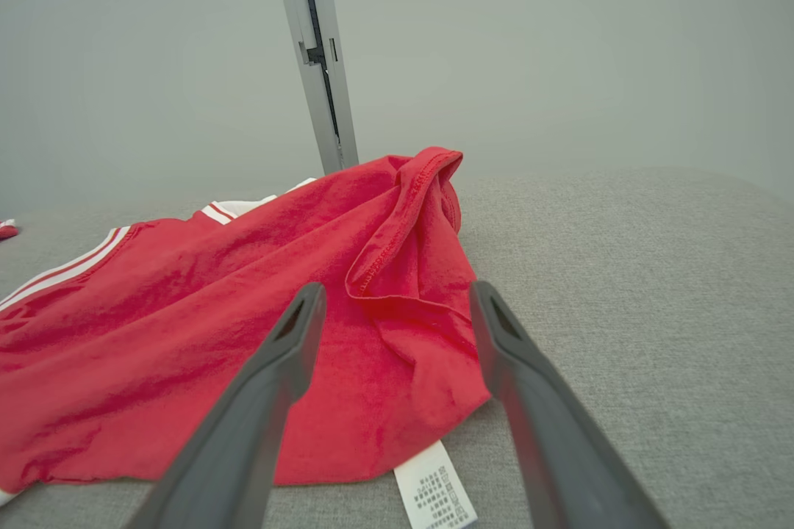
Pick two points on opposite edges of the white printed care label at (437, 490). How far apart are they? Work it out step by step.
Actual size ≈ 2.5 cm
Endpoints: (404, 507), (460, 480)
Size in pixels = √((460 − 404)² + (507 − 480)²) = 62 px
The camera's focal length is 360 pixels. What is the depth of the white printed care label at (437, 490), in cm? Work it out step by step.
Depth = focal length × actual size / size in pixels = 360 × 2.5 / 62 = 14.5 cm
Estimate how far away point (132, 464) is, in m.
0.168
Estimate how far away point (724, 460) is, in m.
0.148
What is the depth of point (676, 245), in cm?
26.5
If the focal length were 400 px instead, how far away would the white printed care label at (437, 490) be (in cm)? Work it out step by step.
Depth = focal length × actual size / size in pixels = 400 × 2.5 / 62 = 16.1 cm
